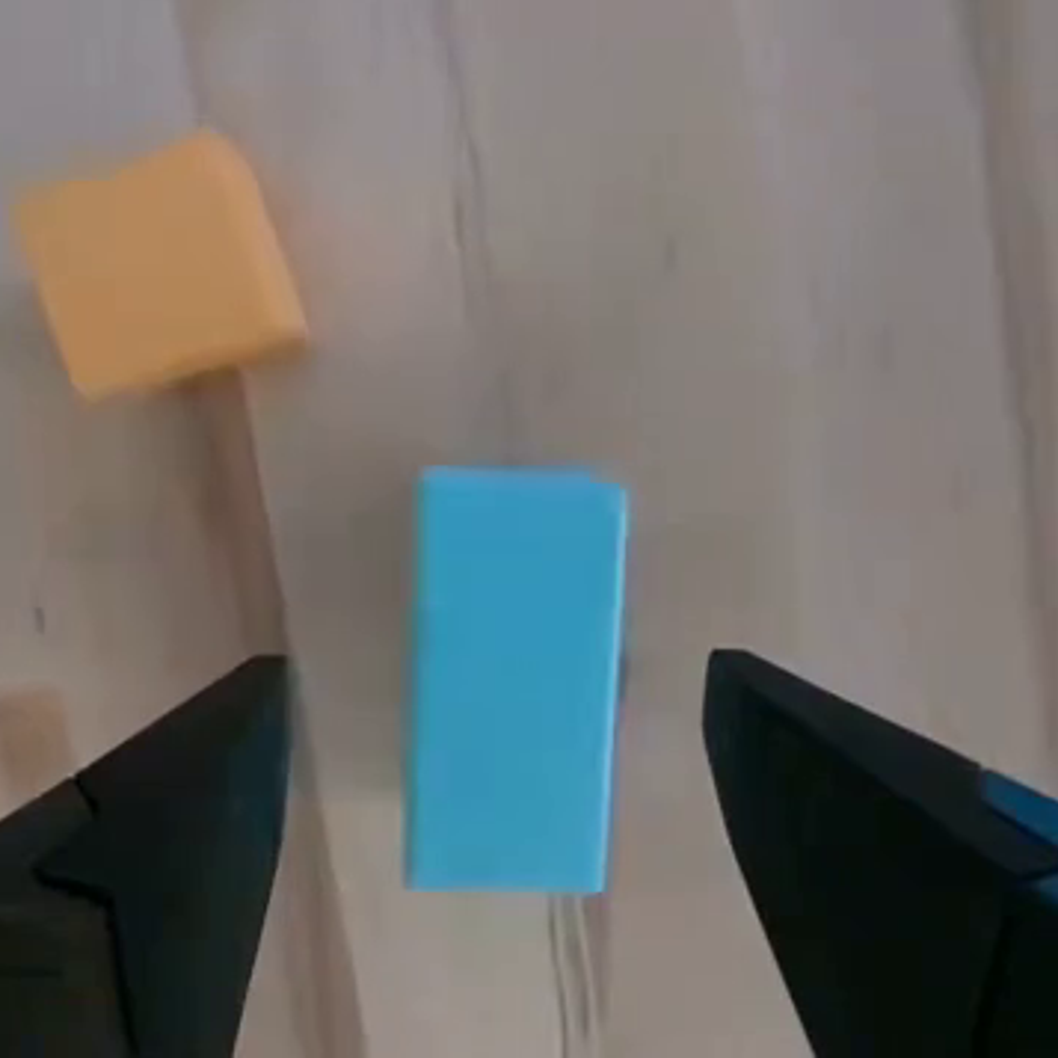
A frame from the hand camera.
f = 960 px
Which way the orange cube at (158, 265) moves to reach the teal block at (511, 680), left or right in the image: right.
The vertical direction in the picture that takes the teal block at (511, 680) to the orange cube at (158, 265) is up.
